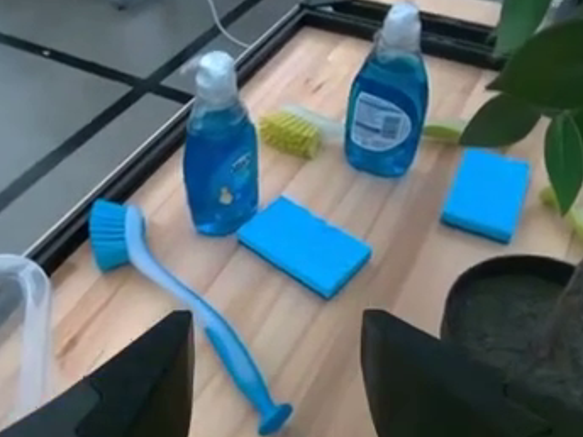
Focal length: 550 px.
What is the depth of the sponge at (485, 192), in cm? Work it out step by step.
Real size ≈ 6.4 cm
Endpoints: (452, 181), (521, 204)
Size in pixels = √((521 − 452)² + (204 − 181)²) = 73 px
Depth = focal length × real size ÷ size in pixels = 550 × 6.4 ÷ 73 = 48.2 cm
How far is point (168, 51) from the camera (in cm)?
242.0
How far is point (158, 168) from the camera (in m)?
0.580
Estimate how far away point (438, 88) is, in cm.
65.6
